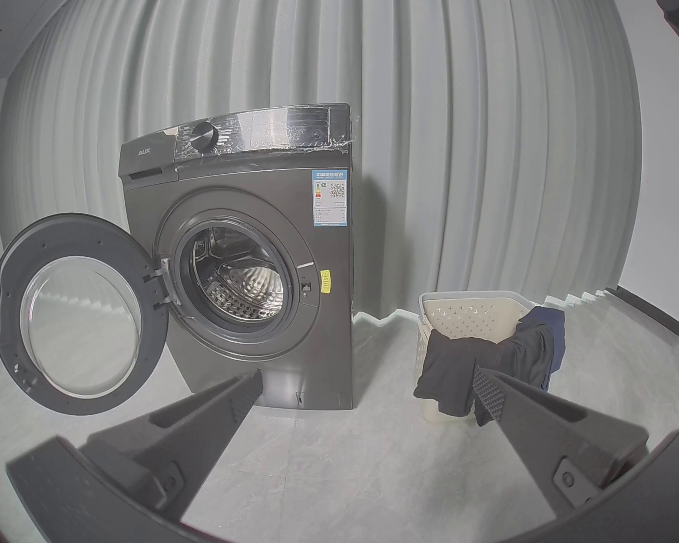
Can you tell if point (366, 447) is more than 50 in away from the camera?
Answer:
No
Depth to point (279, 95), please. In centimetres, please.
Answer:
79.4 cm
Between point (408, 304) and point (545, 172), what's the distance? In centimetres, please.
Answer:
102.0 cm
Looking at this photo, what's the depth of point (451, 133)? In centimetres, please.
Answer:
80.9 cm
